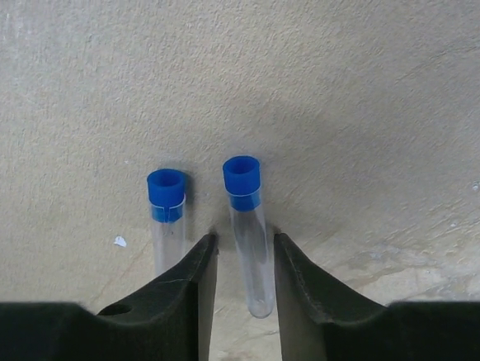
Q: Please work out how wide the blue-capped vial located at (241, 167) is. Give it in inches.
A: about 0.5 inches
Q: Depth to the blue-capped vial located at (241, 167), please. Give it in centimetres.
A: about 12.5 centimetres
